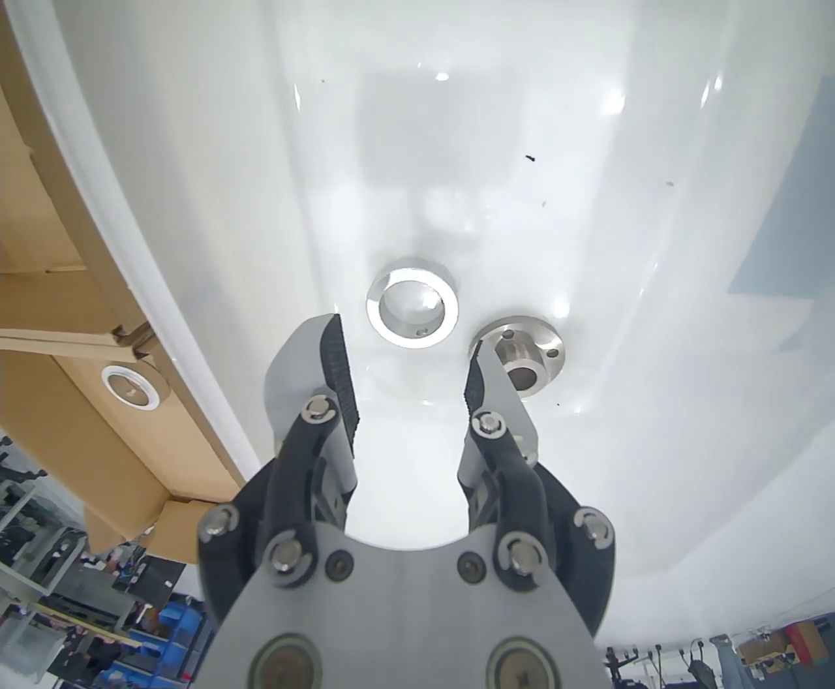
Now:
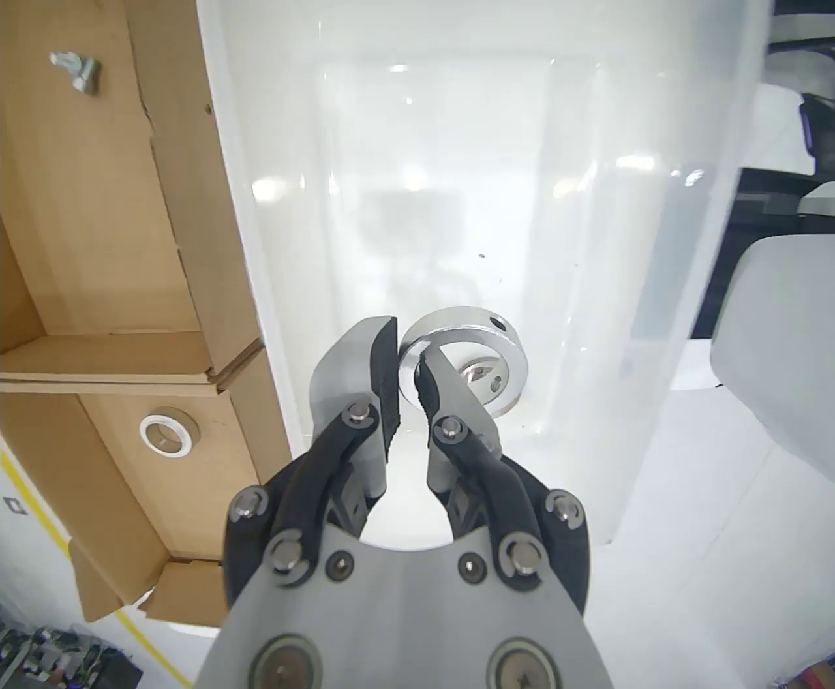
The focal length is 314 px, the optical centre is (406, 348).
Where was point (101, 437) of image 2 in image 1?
[74, 383]
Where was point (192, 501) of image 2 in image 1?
[178, 449]
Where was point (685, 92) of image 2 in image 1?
out of view
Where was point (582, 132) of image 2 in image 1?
out of view
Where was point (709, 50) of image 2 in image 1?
out of view
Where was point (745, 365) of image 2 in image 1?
out of view
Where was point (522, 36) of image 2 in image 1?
out of view
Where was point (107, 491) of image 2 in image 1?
[90, 437]
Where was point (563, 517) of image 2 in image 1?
on the gripper
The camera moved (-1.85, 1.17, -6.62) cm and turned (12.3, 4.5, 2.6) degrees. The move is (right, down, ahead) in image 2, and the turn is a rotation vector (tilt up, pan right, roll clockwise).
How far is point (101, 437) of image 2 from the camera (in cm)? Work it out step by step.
Match in image 1: (74, 383)
Lens distortion: too large to triangulate
Depth ~ 30.2 cm
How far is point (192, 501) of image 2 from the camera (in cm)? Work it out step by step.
Match in image 1: (178, 449)
Lens distortion: too large to triangulate
Depth ~ 33.3 cm
